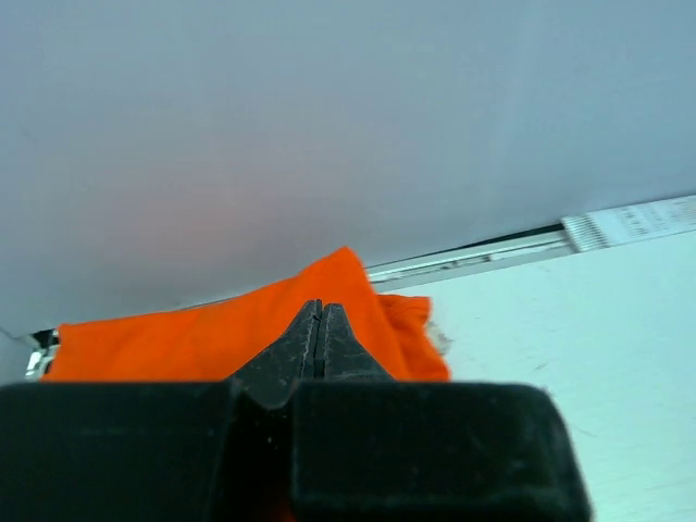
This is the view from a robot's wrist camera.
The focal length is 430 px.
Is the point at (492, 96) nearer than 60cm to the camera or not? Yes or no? Yes
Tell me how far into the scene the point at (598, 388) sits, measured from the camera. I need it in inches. Approx. 10.3in
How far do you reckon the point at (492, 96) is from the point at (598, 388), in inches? Approx. 7.5in
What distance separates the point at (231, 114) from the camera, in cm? Approx. 23.0cm
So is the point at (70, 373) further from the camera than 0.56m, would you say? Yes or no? No
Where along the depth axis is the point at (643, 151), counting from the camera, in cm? Approx. 32.4cm
